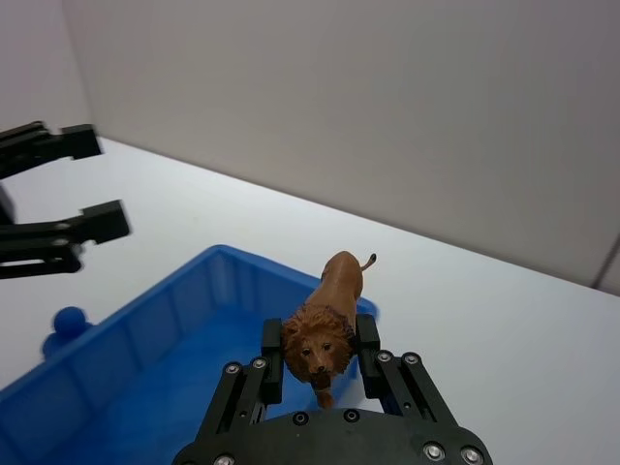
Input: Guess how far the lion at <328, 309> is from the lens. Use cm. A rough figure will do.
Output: ~17cm.
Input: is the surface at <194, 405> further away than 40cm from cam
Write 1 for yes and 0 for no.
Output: 0
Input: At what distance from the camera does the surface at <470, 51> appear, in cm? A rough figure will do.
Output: ~40cm.
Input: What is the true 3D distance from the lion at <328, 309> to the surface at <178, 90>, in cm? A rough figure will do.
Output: ~59cm.
